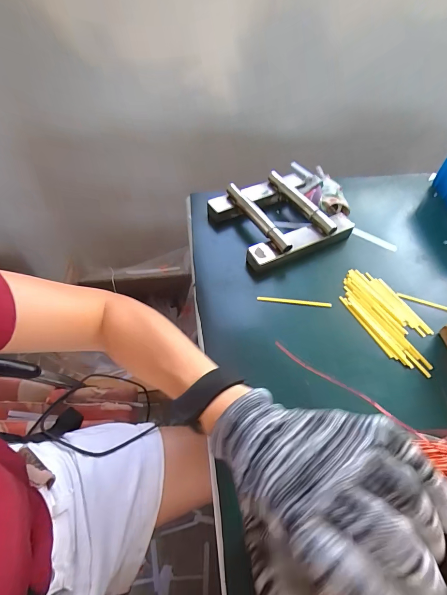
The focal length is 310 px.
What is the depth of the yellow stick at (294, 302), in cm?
46.6
